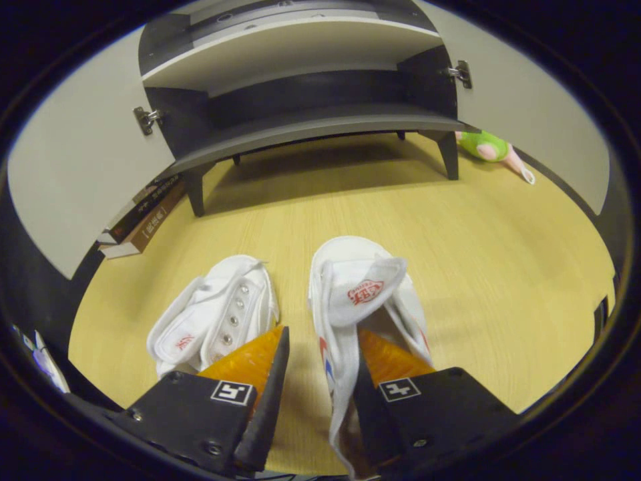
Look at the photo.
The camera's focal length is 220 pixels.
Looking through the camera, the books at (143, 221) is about 31.9 centimeters away.
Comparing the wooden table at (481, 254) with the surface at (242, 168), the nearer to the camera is the wooden table at (481, 254).
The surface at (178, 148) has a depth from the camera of 26.7 centimeters.
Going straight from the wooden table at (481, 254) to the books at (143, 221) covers 55.8 centimeters.
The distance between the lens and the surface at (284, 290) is 20.9 centimeters.
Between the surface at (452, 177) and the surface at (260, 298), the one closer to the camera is the surface at (260, 298).
